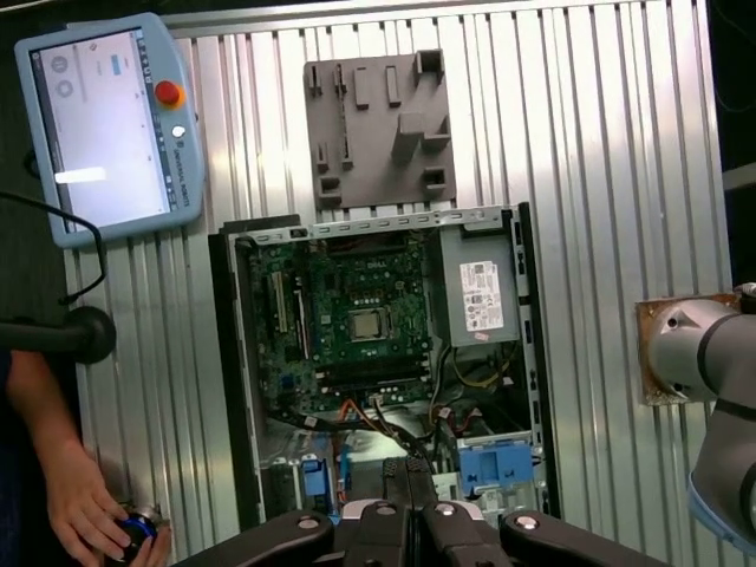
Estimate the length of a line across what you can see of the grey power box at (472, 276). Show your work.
Actual size ≈ 13.0 cm
Edges: (469, 231), (477, 344)
Size in the image = √((477 − 469)² + (344 − 231)²) = 113 px
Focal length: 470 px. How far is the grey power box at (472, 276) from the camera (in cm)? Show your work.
Distance from the camera = focal length × actual size / size in the image = 470 × 13.0 / 113 = 54.1 cm
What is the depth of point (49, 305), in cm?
152.2
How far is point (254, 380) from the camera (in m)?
0.59
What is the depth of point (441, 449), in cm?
60.7
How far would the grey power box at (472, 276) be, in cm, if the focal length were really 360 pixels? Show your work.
Distance from the camera = focal length × actual size / size in the image = 360 × 13.0 / 113 = 41.4 cm
